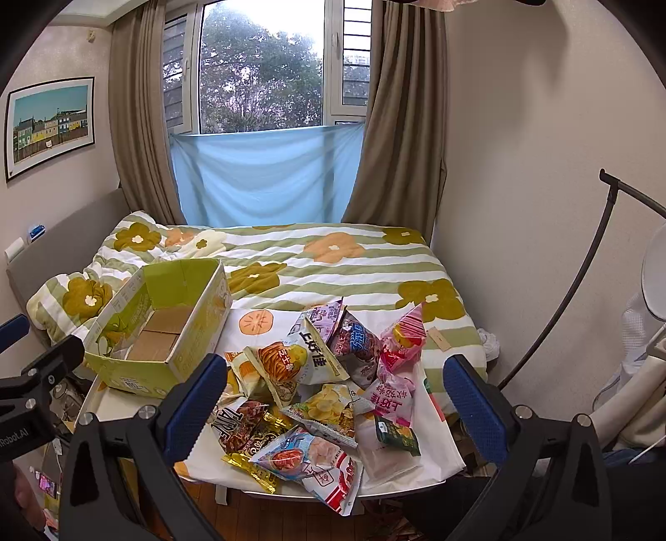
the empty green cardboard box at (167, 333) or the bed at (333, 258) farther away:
the bed
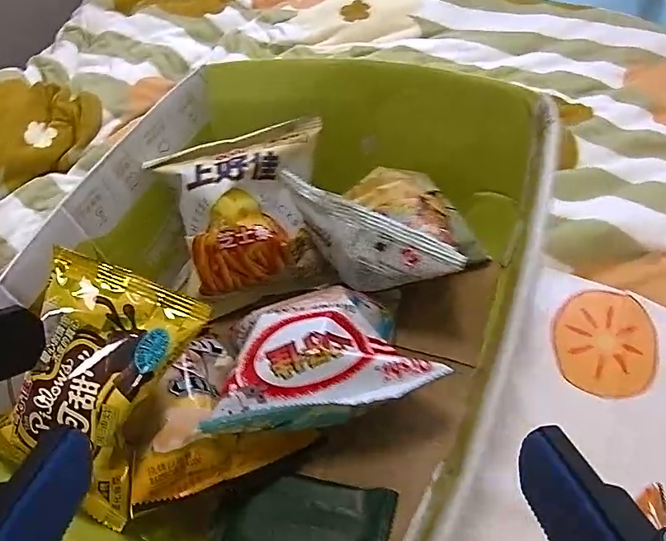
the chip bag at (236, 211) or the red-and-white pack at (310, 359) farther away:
the chip bag
